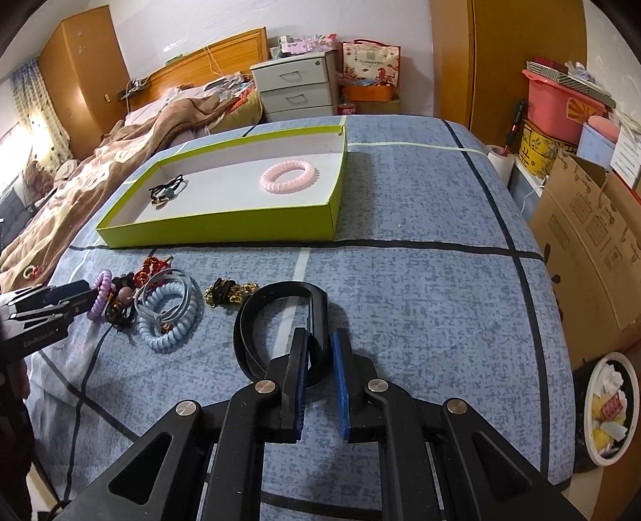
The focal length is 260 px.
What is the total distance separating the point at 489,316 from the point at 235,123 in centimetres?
126.6

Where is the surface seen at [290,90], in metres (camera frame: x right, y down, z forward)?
(-0.155, -0.886, 1.122)

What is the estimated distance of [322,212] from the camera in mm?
163

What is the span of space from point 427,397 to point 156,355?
168 mm

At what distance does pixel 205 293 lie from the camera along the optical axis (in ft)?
0.530

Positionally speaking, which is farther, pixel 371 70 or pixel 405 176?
pixel 371 70

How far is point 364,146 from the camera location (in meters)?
0.278

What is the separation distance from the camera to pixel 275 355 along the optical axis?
0.439 feet

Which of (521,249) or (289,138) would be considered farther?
(289,138)

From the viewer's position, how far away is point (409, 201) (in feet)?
0.659

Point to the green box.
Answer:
(220, 231)

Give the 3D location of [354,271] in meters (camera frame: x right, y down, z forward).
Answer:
(0.021, 0.007, 0.162)

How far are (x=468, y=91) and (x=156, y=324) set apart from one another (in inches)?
43.20

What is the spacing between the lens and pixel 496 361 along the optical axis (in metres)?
0.107

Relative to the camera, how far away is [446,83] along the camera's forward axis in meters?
0.963

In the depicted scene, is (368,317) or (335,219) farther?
(335,219)

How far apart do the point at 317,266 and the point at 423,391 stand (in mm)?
102

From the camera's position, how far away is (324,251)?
17.8 centimetres
